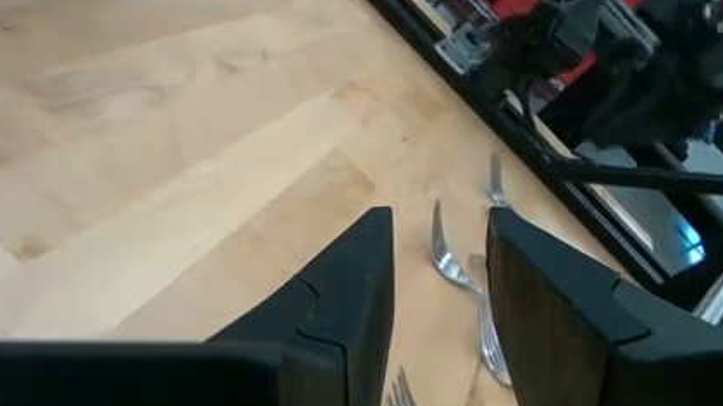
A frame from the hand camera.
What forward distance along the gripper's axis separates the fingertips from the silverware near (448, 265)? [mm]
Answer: Approx. 294 millimetres.
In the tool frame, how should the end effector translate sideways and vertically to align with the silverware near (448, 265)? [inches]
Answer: Move 1.3 inches right and 7.6 inches down.
